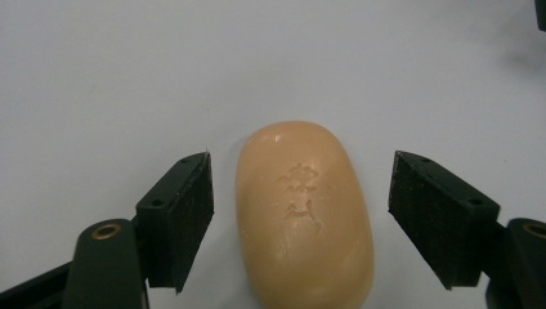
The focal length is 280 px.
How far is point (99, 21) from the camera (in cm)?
21.7
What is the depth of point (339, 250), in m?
0.11
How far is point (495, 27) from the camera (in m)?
0.20
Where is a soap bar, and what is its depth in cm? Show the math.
Pixel: (301, 213)
Edge pixels: (239, 226), (365, 208)
Apparent span = sqrt((365 - 239)^2 + (226 - 208)^2) = 127 px
Actual span ≈ 5.5 cm
Depth = focal length * actual span / apparent span = 280 * 5.5 / 127 = 12.1 cm
